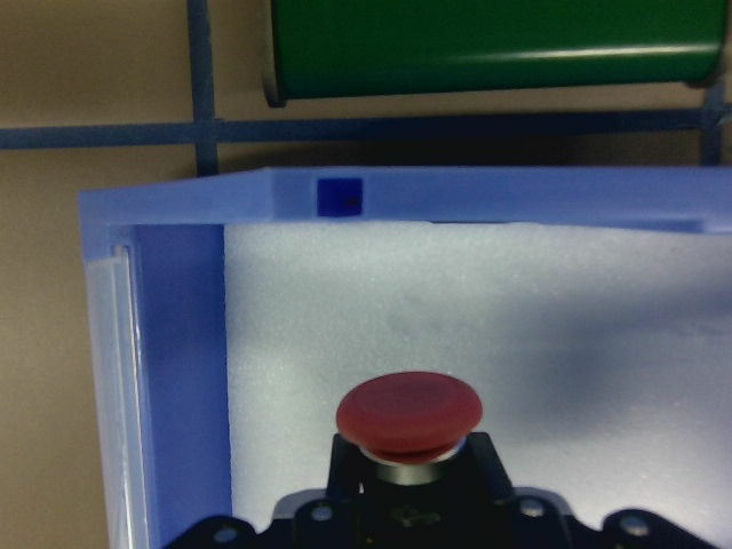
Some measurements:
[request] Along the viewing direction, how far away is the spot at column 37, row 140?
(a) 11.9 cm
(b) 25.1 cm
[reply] (b) 25.1 cm
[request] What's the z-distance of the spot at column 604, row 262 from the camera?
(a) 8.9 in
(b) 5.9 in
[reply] (a) 8.9 in
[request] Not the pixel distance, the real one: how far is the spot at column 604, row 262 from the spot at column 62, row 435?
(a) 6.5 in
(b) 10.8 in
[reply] (b) 10.8 in
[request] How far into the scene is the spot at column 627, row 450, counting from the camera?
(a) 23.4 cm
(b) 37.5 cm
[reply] (a) 23.4 cm
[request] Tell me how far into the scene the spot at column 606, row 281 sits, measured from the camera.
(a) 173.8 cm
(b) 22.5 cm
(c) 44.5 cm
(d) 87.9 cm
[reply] (b) 22.5 cm
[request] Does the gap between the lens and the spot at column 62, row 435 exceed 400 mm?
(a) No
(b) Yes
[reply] (a) No
